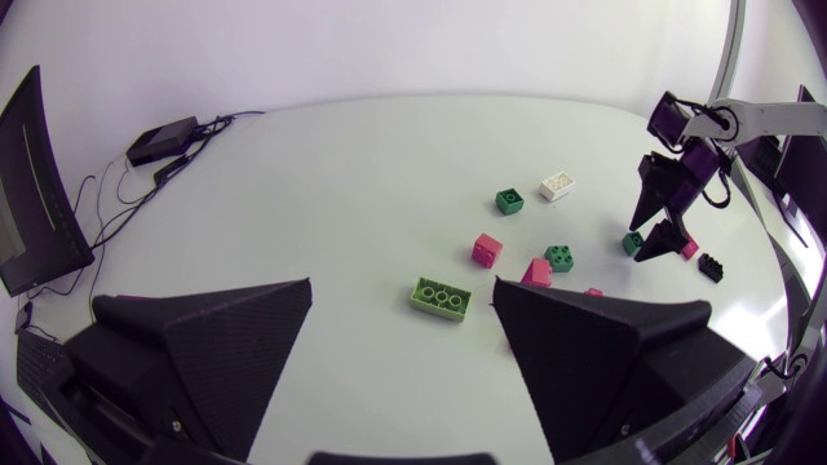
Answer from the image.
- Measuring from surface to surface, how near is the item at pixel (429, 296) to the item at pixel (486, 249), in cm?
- about 5.1 cm
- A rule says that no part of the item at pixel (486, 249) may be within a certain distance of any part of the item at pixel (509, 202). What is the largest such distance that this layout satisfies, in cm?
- about 7.6 cm
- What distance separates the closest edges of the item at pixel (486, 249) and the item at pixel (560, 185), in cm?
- about 15.3 cm
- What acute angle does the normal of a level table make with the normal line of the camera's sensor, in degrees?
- about 40 deg
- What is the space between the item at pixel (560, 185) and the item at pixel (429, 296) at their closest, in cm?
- about 22.6 cm
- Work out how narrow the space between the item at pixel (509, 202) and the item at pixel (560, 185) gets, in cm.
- about 5.2 cm
